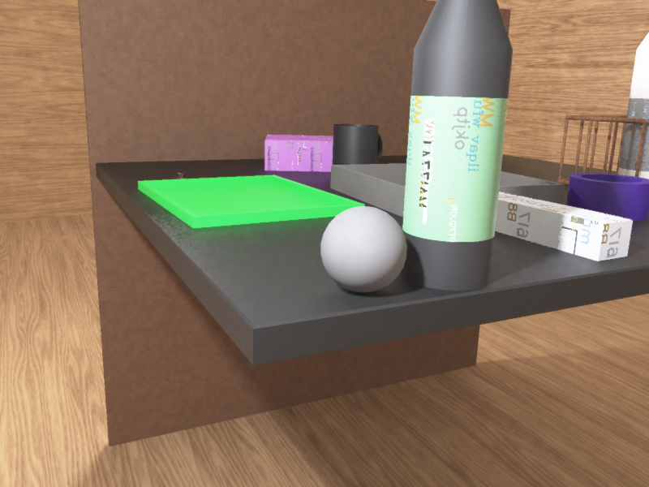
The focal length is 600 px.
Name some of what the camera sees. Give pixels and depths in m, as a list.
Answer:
- tray (242, 200): 0.826 m
- mug (356, 144): 1.028 m
- box (298, 152): 1.150 m

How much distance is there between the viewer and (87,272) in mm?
2610

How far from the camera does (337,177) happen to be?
941 mm

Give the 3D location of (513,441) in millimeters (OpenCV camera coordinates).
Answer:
(451, 470, 1422)

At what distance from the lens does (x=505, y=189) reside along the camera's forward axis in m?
0.782

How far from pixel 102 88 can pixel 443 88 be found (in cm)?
91.9

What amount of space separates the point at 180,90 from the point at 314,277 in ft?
2.843

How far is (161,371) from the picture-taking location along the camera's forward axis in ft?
4.485

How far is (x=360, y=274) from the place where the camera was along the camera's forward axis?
0.436 meters

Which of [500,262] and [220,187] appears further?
[220,187]

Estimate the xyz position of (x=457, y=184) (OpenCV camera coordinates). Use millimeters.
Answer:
(102, -45, 457)

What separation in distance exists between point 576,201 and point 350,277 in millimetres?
492

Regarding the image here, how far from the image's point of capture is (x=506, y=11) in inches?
61.47

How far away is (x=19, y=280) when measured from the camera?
2477mm

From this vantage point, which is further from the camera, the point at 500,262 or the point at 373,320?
the point at 500,262

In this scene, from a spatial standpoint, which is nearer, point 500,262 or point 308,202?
point 500,262

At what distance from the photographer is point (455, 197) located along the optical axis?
1.509 feet

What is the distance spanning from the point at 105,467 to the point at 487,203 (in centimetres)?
113.0
